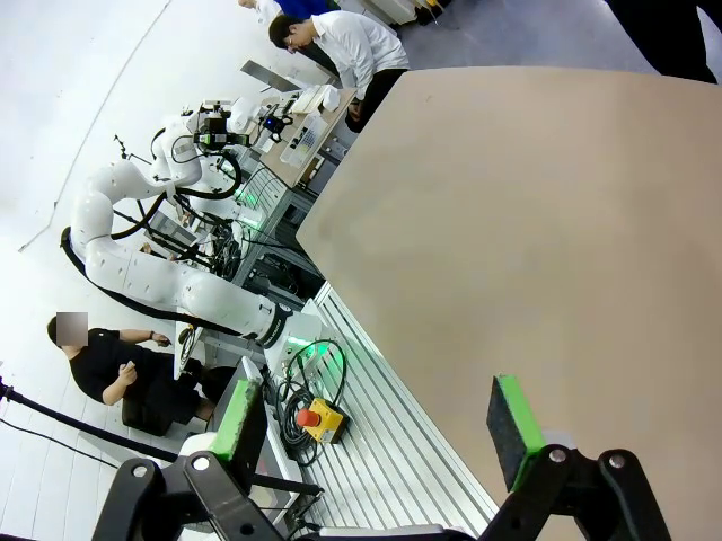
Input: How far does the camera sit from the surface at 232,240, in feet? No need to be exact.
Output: roughly 8 feet
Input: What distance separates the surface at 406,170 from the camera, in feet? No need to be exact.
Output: roughly 3 feet
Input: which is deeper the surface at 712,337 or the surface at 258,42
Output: the surface at 258,42
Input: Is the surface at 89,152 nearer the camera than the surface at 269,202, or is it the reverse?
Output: the surface at 269,202
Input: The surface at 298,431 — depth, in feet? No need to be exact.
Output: roughly 3 feet
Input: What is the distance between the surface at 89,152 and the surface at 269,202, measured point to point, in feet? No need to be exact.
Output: roughly 8 feet
